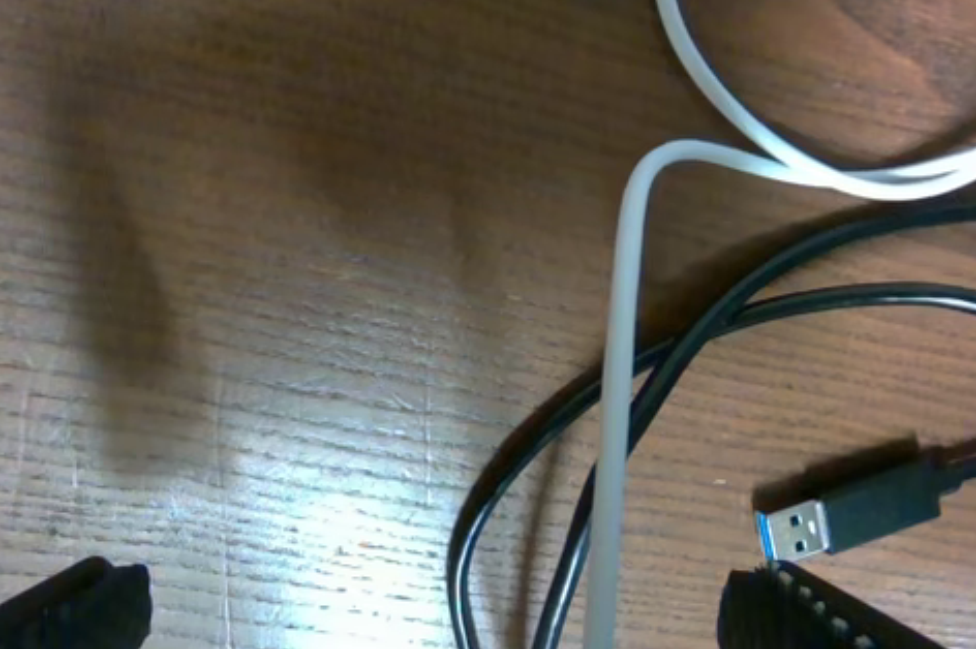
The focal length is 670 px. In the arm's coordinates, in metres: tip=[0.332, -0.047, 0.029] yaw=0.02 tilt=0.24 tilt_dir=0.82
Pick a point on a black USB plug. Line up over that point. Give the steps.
Black USB plug: at (886, 503)
Spot straight below the gripper: (400, 476)
Gap right in the picture ~ 0.102 m
Gap up in the picture ~ -0.008 m
Picture right, in the arm's axes = (cos(yaw), sin(yaw)) = (cos(0.02), sin(0.02)) = (1.000, 0.020)
Picture up, in the arm's axes = (-sin(yaw), cos(yaw)) = (-0.020, 1.000)
Move = gap right * picture right + gap up * picture up = 0.102 * (1.000, 0.020) + (-0.008) * (-0.020, 1.000) = (0.102, -0.006) m
Goal = tip + move = (0.332, -0.047) + (0.102, -0.006) = (0.434, -0.053) m
Length of the move = sqrt(0.102**2 + (-0.006)**2) = 0.102 m
Lined up already (within 0.02 m)? 0.102 >= 0.02, so no
